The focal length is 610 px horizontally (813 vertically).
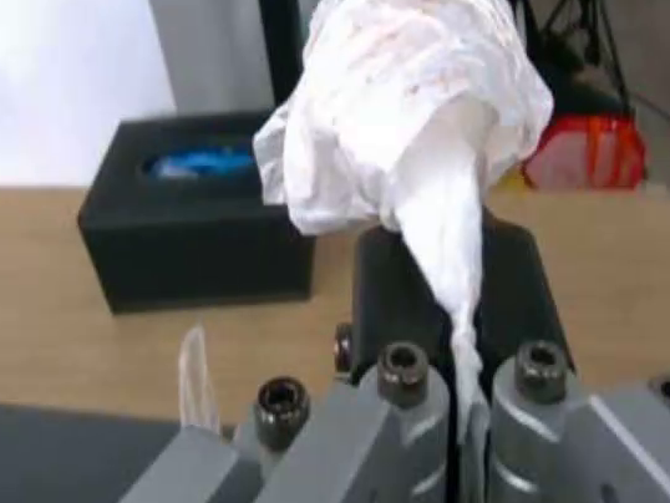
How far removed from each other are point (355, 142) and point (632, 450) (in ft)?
0.215

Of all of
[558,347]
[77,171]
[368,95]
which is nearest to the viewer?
[558,347]

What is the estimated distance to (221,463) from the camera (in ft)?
0.260

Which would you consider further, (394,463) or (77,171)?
(77,171)

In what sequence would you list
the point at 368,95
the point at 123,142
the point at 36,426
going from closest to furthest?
the point at 368,95
the point at 36,426
the point at 123,142

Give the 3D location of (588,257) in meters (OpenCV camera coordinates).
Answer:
(0.248, 0.004, 0.577)

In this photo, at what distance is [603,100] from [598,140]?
1.384ft

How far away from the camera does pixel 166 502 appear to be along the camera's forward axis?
74mm

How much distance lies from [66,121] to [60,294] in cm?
16.4

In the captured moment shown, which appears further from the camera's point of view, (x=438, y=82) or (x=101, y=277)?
(x=101, y=277)

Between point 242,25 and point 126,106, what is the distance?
0.216 m

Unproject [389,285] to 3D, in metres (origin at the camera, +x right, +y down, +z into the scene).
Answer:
(0.010, 0.005, 0.115)

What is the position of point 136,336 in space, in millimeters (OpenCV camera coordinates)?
(-191, 61, 603)

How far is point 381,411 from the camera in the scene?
84 millimetres

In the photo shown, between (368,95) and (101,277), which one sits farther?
(101,277)

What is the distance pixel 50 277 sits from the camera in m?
0.672

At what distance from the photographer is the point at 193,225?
1.821ft

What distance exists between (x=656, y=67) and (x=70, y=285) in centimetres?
229.4

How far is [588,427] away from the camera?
0.266 feet

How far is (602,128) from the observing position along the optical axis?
1.503m

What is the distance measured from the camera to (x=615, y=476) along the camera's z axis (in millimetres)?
76

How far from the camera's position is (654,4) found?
2557 mm

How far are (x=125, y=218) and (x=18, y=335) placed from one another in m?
0.163
